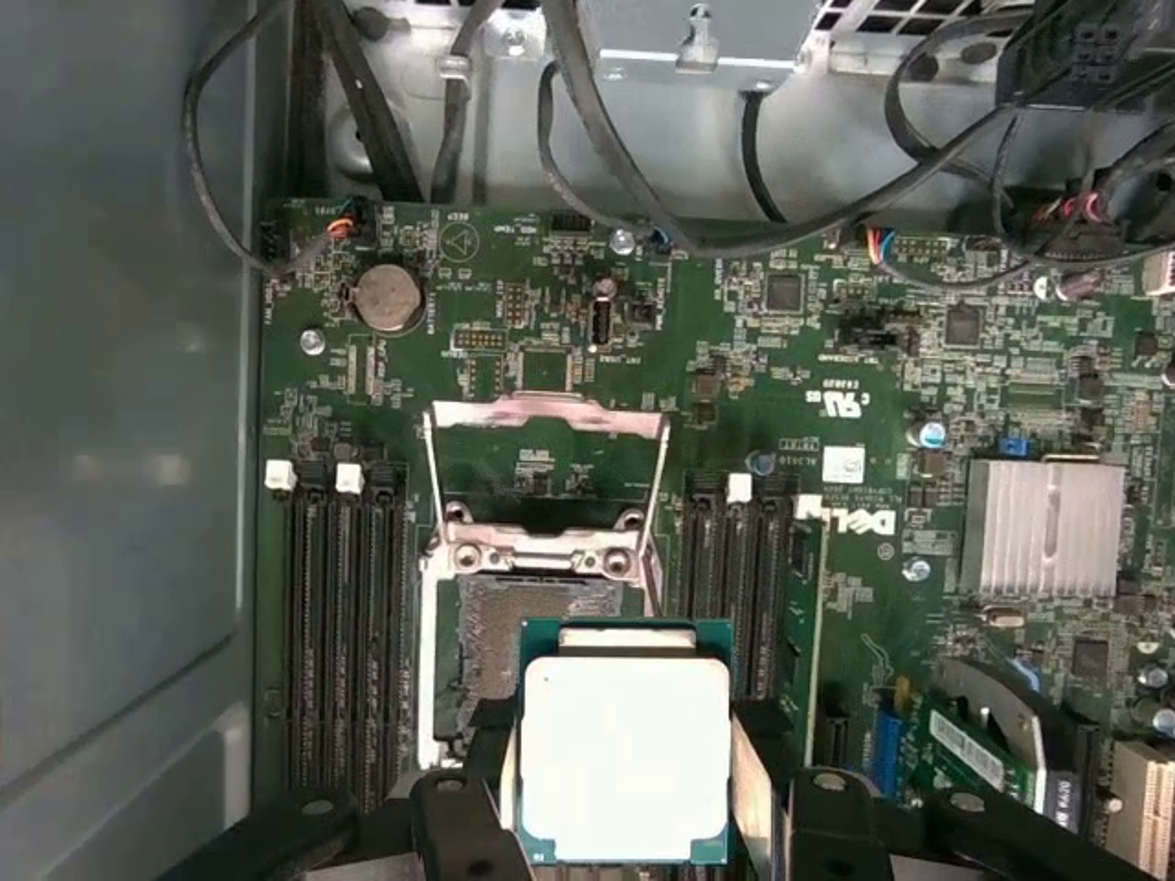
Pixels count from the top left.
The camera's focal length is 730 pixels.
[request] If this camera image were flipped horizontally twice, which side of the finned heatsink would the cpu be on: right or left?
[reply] Left
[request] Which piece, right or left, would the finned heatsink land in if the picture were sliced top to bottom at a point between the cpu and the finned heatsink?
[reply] Right
